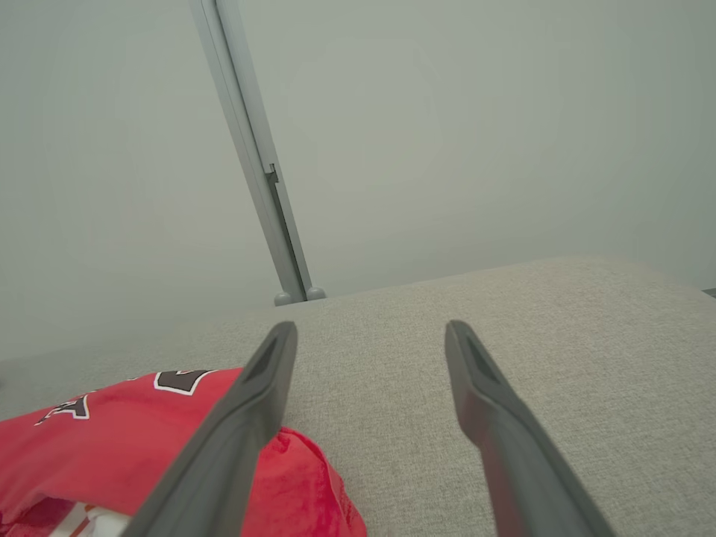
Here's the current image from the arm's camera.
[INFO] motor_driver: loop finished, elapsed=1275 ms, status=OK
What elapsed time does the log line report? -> The log line reports an elapsed time of 1275 ms.
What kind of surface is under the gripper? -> It is a flat, light grey surface with a fine speckled texture.
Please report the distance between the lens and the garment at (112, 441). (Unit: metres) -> 0.199 meters
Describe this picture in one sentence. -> Two grey gripper fingers reach over a speckled grey surface, with a bunched red cloth that has dark, white-edged lettering at the lower left and a pale wall or panel behind.
